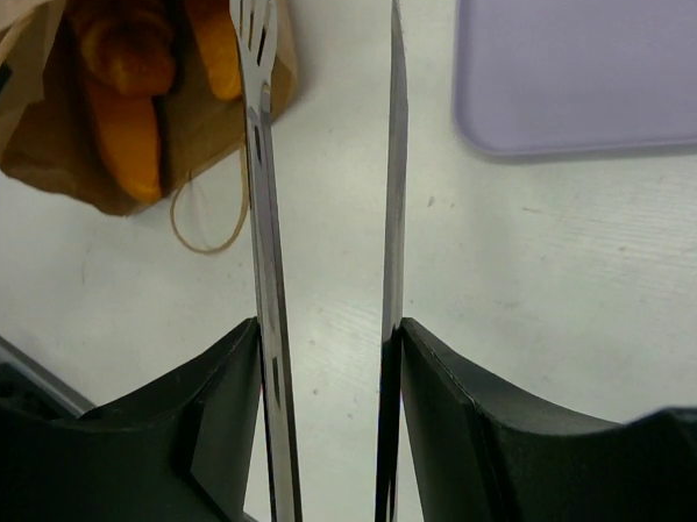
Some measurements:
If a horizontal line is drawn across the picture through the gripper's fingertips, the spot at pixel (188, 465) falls below it.
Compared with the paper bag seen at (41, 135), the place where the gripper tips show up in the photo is lower.
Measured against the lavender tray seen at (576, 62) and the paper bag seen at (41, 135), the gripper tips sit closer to the lavender tray.
